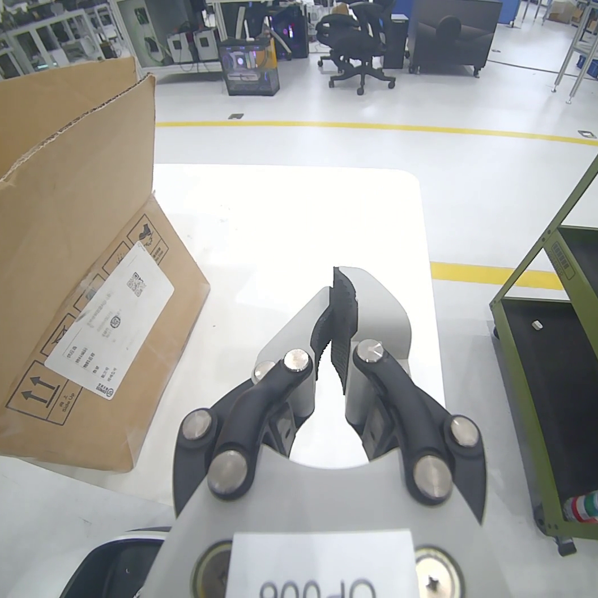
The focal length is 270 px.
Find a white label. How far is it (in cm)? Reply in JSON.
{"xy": [95, 354], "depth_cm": 22.3}
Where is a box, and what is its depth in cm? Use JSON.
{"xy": [83, 254], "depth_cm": 19.6}
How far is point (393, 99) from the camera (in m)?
2.290
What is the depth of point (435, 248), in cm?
130.3
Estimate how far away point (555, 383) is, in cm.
83.6
